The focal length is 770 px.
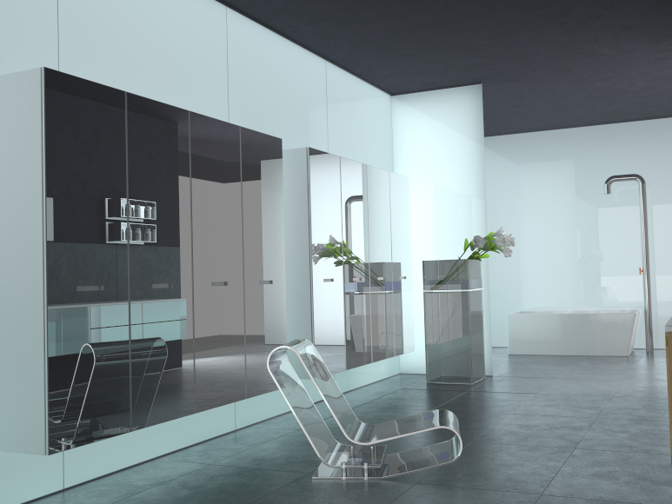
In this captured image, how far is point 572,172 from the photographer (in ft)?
43.1

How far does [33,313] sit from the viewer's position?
444 centimetres

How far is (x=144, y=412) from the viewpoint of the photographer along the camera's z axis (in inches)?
201

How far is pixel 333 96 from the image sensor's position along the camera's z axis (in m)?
8.84

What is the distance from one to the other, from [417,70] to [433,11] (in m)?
2.08

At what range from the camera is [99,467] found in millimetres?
5273

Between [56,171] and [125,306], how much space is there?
3.24ft

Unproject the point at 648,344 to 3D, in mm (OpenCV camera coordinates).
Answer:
(4827, 1431, 11867)

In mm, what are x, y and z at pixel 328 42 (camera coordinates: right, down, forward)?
(-82, -2205, 8071)

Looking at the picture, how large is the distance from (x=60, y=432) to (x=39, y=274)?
915 millimetres

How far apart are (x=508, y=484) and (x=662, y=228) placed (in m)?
9.01

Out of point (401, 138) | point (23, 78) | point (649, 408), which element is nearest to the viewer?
point (23, 78)

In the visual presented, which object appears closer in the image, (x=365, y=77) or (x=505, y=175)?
(x=365, y=77)

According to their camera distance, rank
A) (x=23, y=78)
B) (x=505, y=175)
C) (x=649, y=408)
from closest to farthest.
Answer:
1. (x=23, y=78)
2. (x=649, y=408)
3. (x=505, y=175)

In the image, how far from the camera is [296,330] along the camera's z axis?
7397mm

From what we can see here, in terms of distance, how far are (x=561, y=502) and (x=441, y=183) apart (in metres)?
6.24

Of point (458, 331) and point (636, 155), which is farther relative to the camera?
point (636, 155)

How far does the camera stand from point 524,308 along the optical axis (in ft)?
44.1

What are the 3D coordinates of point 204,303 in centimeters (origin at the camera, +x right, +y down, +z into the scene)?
(-98, 38, 576)

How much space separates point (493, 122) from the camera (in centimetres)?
1263

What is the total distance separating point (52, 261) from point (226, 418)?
2692 millimetres

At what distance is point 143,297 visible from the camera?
5.14 metres
